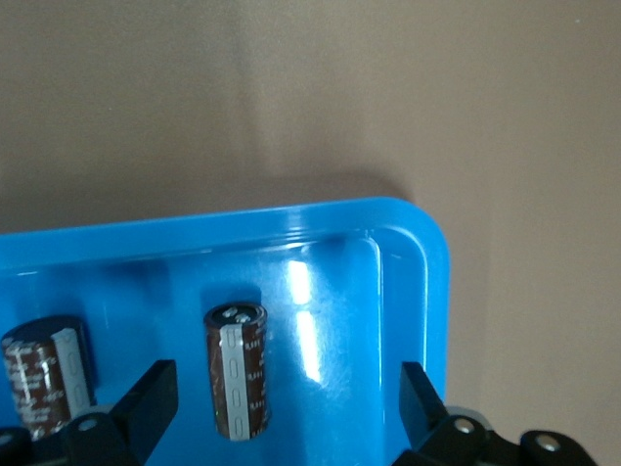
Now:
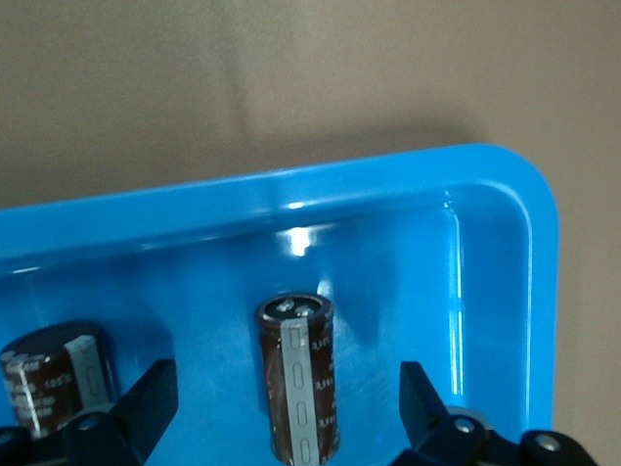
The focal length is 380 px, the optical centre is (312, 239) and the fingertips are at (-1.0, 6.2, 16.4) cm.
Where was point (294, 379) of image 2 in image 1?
[231, 371]
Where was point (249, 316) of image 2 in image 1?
[202, 318]
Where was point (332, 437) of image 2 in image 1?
[262, 417]
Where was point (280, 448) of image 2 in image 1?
[220, 423]
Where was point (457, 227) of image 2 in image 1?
[378, 255]
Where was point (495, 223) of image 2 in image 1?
[405, 258]
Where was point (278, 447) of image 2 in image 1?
[218, 423]
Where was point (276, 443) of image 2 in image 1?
[217, 419]
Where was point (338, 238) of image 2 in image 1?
[280, 259]
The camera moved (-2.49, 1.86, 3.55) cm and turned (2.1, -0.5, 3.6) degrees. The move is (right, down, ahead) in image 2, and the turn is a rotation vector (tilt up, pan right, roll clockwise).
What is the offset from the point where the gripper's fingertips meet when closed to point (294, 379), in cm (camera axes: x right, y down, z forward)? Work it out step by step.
In image 1: (231, 371)
Lens distortion: small
Without the rotation = (231, 371) rotated by (-2.1, 0.5, -3.6) degrees = (242, 391)
Parallax in x = 242 - 294 = -52 px
Pixels from centre = 242 - 312 = -70 px
Depth = (focal length × move right - pixels from centre × move ahead) / parallax = (380 × (-2.49) - (-70) × 3.55) / (-52) = (-946.2 - (-248.5)) / (-52) = -697.7 / (-52) = 13.4 cm
Right of the camera = (x - centre x) × depth / focal length = (294 - 312) × 13.4 / 380 = -0.6 cm
Down from the camera = (y - centre y) × depth / focal length = (379 - 239) × 13.4 / 380 = 4.9 cm
Offset = (right, down, depth) - fingertips = (-0.6, 4.9, 13.4) - (-1.0, 6.2, 16.4) = (0.4, -1.3, -3.0) cm
Would the fingertips close on that exact spot? maybe
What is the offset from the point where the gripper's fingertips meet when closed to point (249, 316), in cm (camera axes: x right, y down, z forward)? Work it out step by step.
In image 1: (202, 318)
Lens distortion: small
Without the rotation = (202, 318) rotated by (-2.1, 0.5, -3.6) degrees = (210, 339)
Parallax in x = 210 - 249 = -39 px
Pixels from centre = 210 - 312 = -102 px
Depth = (focal length × move right - pixels from centre × move ahead) / parallax = (380 × (-2.49) - (-102) × 3.55) / (-39) = (-946.2 - (-362.1)) / (-39) = -584.1 / (-39) = 15.0 cm
Right of the camera = (x - centre x) × depth / focal length = (249 - 312) × 15.0 / 380 = -2.5 cm
Down from the camera = (y - centre y) × depth / focal length = (316 - 239) × 15.0 / 380 = 3.0 cm
Offset = (right, down, depth) - fingertips = (-2.5, 3.0, 15.0) - (-1.0, 6.2, 16.4) = (-1.5, -3.2, -1.4) cm
Would the fingertips close on that exact spot? no
